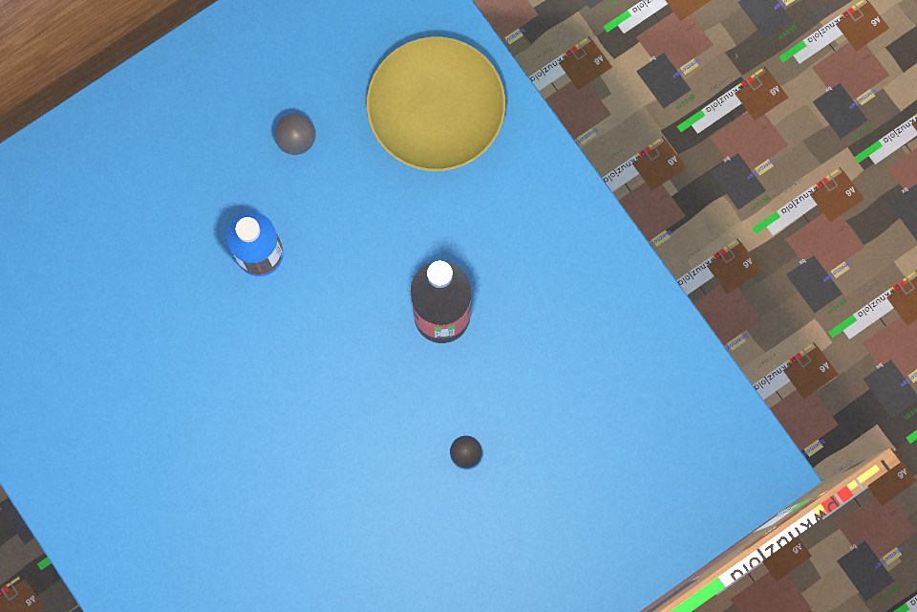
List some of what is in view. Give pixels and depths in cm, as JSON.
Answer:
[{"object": "bowl", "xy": [436, 103], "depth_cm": 269.2}]

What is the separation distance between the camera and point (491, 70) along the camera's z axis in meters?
2.664

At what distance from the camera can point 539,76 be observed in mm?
3467

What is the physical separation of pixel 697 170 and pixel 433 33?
86.5 centimetres

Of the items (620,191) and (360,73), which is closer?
(360,73)

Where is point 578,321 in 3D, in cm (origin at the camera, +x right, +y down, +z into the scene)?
(16.2, 2.1, 264.3)

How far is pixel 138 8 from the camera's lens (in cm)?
277.3

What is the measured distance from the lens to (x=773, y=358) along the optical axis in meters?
3.379

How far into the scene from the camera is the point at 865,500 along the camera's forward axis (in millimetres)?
3336

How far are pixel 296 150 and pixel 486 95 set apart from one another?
271 mm

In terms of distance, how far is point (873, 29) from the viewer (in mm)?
3481

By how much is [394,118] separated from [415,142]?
0.145 feet

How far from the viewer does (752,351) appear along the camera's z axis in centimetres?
338.1

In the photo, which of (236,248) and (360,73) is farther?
(360,73)

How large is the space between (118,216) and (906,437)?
4.756 ft

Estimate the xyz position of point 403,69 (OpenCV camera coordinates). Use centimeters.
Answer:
(-7.5, -32.4, 268.7)

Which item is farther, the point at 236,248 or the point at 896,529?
the point at 896,529

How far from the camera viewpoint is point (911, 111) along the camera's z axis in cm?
345.5
